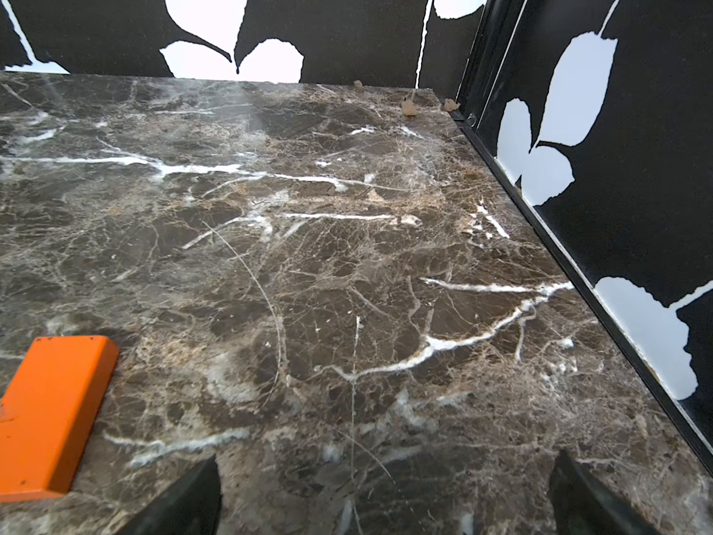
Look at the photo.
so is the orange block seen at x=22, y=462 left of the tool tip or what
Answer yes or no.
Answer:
Yes.
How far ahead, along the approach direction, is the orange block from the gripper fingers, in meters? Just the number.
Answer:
0.016
